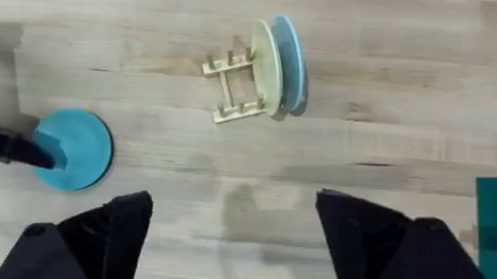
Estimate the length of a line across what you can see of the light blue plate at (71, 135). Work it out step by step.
True size ≈ 11.4 cm
Edges: (72, 109), (72, 189)
Size in pixels = 189 - 109 = 80 px
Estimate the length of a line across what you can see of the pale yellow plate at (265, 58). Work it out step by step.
True size ≈ 11.0 cm
Edges: (262, 20), (271, 115)
Size in pixels = √((271 - 262)² + (115 - 20)²) = 95 px
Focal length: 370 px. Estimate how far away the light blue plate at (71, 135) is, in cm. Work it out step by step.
Depth = focal length · true size / size in pixels = 370 · 11.4 / 80 = 52.7 cm
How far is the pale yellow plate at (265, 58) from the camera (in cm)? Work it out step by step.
Depth = focal length · true size / size in pixels = 370 · 11.0 / 95 = 42.8 cm
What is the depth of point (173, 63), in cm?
51.7
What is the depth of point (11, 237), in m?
0.517
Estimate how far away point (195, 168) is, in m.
0.509
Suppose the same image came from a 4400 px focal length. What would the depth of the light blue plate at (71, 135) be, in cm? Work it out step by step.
Depth = focal length · true size / size in pixels = 4400 · 11.4 / 80 = 627.0 cm
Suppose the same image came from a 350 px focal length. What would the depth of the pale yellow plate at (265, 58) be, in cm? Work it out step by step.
Depth = focal length · true size / size in pixels = 350 · 11.0 / 95 = 40.5 cm
